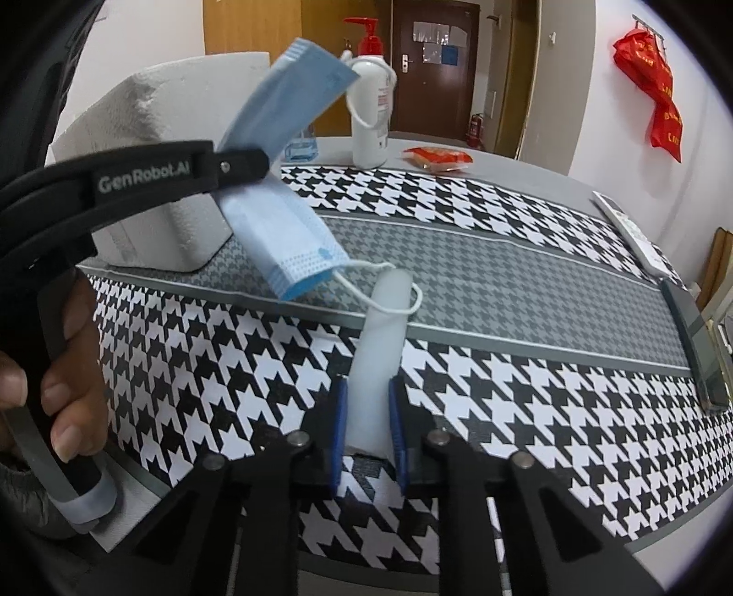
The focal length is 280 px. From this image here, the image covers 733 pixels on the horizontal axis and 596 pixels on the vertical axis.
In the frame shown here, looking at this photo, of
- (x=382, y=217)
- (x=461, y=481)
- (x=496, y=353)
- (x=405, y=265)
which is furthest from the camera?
(x=382, y=217)

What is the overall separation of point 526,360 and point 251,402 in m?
0.150

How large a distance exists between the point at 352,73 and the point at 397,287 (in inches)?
4.88

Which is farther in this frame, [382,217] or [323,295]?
[382,217]

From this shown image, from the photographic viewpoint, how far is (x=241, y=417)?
12.1 cm

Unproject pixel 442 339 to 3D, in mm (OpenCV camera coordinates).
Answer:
(42, 15, 151)

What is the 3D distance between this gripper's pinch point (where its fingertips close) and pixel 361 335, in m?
0.030

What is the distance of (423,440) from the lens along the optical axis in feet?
0.259

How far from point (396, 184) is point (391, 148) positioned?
5.70 inches

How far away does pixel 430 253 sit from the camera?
0.201m

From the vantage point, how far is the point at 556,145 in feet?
3.240

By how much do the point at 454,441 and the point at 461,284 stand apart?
125mm

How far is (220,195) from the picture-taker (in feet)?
0.389

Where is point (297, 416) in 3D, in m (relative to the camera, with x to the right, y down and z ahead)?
(-0.033, 0.049, 0.123)

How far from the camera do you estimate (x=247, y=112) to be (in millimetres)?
102

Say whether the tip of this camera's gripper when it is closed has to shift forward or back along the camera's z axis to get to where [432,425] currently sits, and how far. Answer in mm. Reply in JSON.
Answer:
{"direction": "back", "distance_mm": 41}

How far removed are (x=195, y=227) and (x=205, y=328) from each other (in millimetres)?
79

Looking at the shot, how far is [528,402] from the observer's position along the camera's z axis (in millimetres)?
124

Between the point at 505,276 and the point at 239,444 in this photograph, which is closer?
the point at 239,444

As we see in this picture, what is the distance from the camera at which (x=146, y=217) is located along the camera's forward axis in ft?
0.482

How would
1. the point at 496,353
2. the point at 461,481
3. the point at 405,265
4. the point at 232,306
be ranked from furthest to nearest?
the point at 405,265
the point at 232,306
the point at 496,353
the point at 461,481

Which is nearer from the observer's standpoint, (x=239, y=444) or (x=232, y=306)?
(x=239, y=444)

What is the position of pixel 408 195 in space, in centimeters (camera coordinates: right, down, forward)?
(4.2, -11.7, 26.4)

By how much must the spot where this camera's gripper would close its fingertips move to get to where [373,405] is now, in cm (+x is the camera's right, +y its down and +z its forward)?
(0.2, 0.5, -1.1)

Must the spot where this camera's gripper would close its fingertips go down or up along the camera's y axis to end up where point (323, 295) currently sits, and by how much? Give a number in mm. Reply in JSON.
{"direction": "up", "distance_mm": 47}

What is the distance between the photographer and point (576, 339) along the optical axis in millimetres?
148

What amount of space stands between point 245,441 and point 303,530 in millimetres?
50
